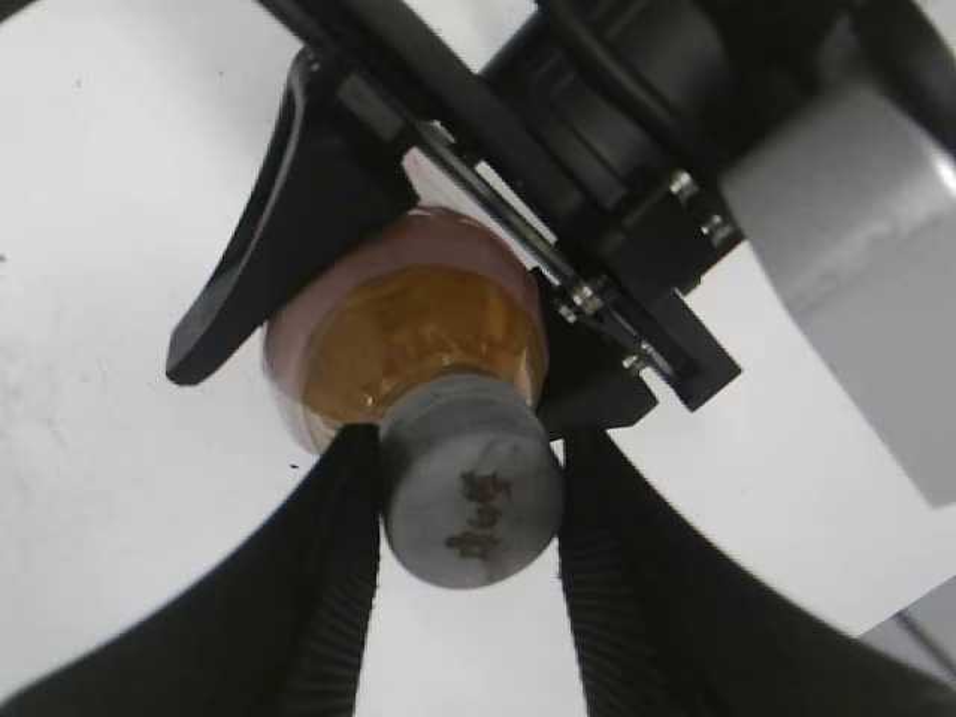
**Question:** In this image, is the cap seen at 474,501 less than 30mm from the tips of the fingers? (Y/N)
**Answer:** Y.

